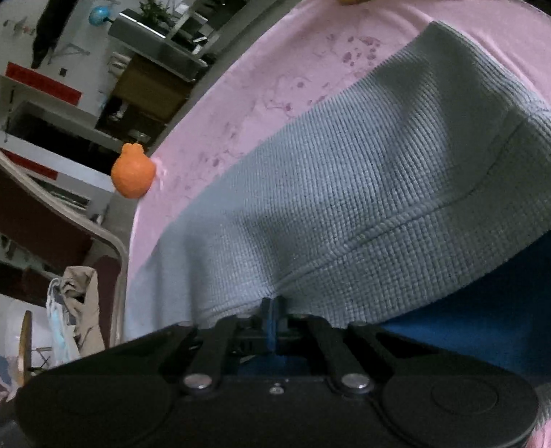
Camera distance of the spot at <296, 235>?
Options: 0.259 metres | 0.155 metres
0.155 metres
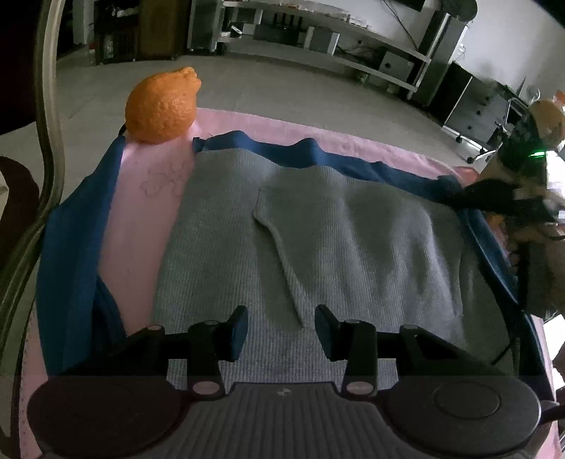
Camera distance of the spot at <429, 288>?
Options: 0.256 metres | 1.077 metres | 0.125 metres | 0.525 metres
0.256 metres
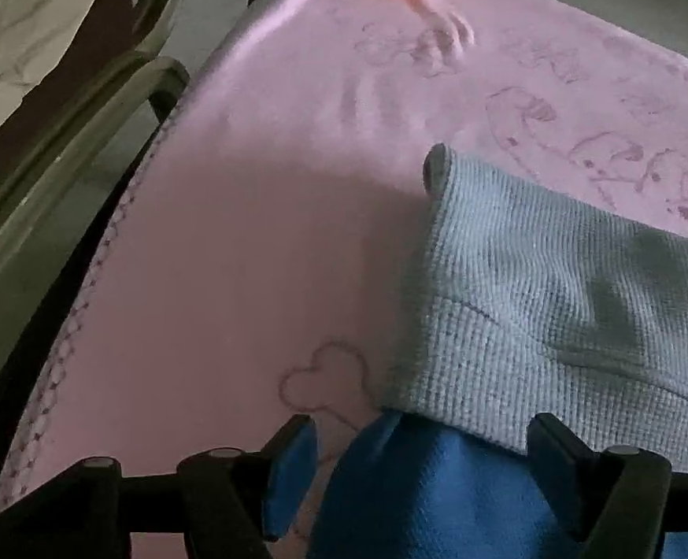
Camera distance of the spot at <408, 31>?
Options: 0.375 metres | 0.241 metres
0.375 metres
